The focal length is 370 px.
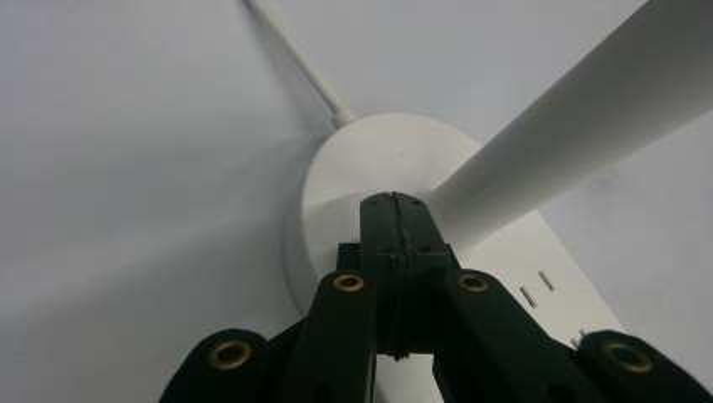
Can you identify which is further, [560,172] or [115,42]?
[115,42]

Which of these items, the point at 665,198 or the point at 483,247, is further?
the point at 665,198

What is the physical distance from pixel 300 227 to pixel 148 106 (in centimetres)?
8.4

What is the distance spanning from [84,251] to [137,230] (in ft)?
0.050

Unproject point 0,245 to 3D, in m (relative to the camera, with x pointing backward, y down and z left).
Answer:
(-0.107, 0.013, 0.105)

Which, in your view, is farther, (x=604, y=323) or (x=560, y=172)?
(x=604, y=323)

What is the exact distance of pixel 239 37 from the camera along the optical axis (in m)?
0.175

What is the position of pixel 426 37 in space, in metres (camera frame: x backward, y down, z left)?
(-0.231, -0.105, -0.044)

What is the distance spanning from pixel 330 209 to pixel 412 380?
0.056m

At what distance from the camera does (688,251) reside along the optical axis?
0.767ft

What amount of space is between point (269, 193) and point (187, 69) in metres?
0.067

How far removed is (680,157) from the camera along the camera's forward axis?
0.285m

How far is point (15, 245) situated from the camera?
10.8 cm

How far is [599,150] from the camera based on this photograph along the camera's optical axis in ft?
0.247

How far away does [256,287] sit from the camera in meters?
0.128

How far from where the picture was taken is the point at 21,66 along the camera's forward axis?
5.18 inches

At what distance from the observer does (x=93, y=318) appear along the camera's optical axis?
107 mm

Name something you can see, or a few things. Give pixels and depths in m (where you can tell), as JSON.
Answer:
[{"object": "stem", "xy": [580, 118], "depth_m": 0.073}, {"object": "thin white cord", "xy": [296, 54]}]
